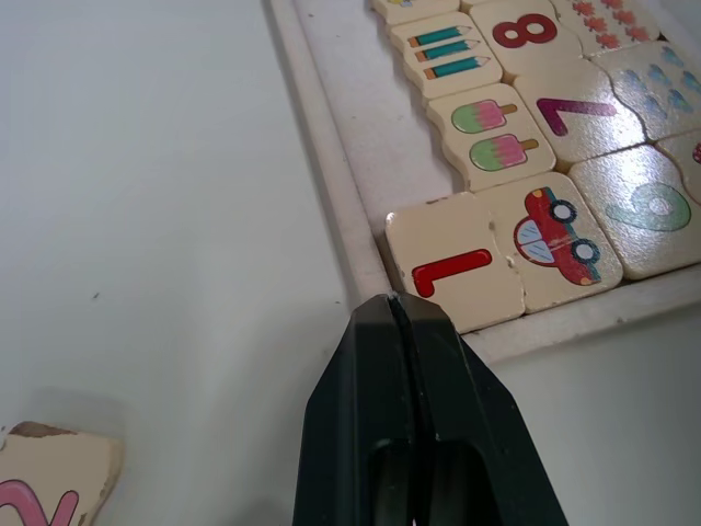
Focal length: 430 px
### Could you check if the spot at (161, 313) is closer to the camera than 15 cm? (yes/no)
Yes

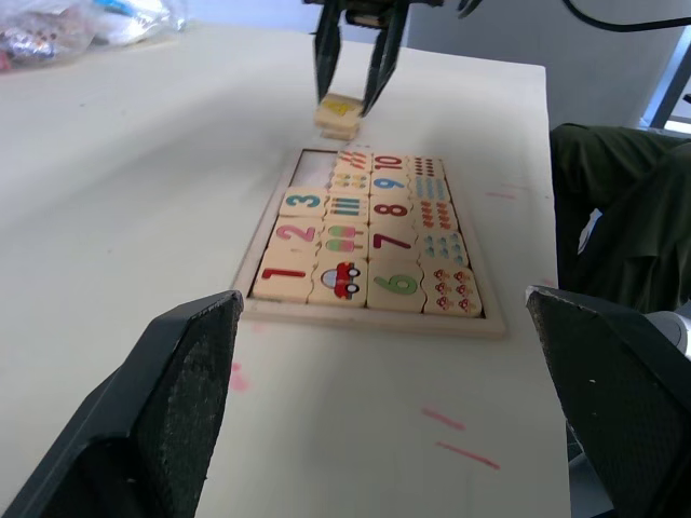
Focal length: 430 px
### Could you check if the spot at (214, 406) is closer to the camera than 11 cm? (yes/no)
Yes

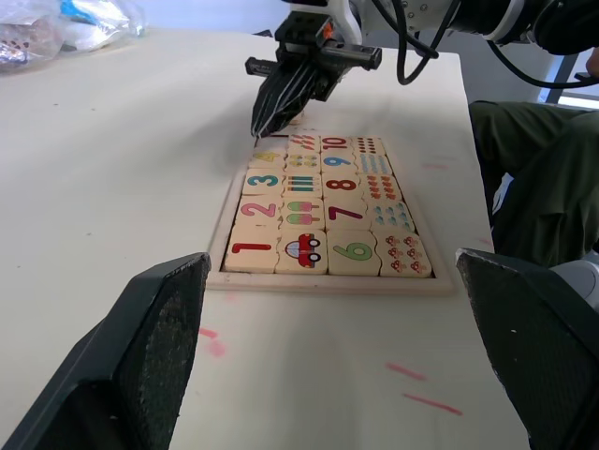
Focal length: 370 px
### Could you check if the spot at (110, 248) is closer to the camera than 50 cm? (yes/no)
Yes

